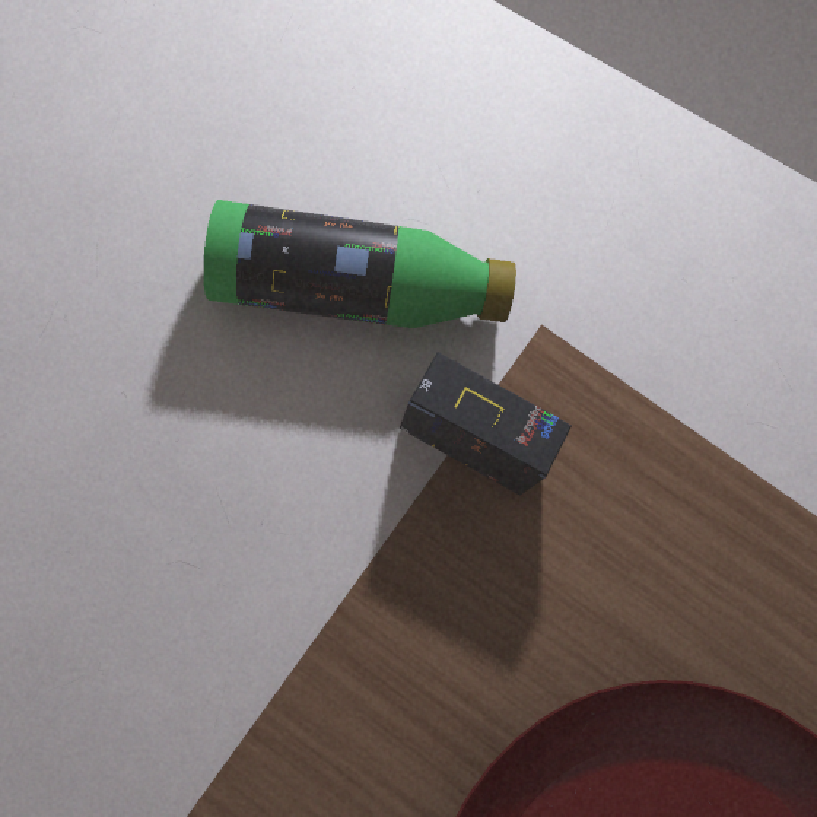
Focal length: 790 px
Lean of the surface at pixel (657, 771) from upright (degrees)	90
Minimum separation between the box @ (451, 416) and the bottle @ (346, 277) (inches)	0.9
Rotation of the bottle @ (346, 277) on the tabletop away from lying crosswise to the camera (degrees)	6
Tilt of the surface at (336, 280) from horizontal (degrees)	40
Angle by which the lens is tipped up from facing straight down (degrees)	17
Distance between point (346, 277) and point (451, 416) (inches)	3.2
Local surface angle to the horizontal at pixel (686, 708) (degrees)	31
